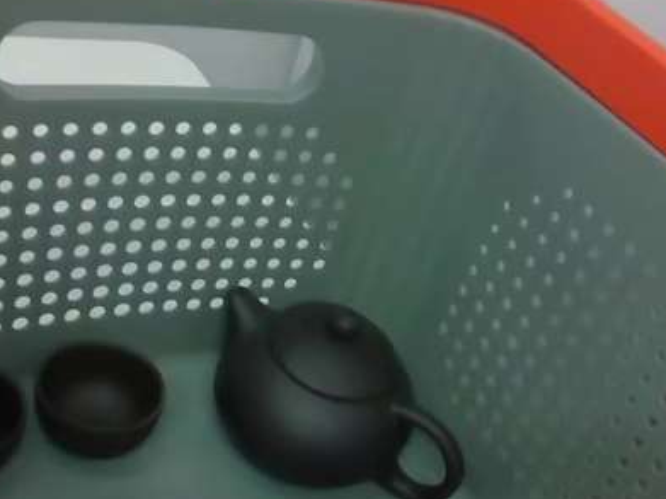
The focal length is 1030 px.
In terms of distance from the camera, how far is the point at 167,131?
359 mm

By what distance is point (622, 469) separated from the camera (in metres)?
0.354

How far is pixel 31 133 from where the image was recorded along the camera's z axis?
33.2 centimetres

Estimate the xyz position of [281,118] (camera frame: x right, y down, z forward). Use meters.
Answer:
(-0.019, -0.048, 0.378)

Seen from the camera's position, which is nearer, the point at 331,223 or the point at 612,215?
the point at 612,215

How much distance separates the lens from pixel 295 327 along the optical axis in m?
0.402

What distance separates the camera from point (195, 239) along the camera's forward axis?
1.296 ft

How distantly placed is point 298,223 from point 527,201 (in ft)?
0.297

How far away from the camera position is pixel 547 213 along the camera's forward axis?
14.74 inches

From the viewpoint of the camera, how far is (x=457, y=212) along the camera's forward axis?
0.412m

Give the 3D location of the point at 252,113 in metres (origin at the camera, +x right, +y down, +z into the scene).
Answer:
(-0.029, -0.049, 0.371)

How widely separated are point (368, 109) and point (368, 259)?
0.071 meters

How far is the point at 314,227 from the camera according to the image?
0.418 metres

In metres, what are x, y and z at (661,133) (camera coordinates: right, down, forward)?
(0.102, -0.036, 0.332)

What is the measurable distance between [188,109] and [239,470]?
5.49 inches

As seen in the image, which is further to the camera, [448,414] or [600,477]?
[448,414]

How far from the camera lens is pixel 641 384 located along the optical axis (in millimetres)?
345

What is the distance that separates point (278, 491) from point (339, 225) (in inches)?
4.32

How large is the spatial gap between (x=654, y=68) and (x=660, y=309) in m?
0.076

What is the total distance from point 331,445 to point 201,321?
0.268 ft

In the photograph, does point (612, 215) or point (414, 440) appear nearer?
point (612, 215)
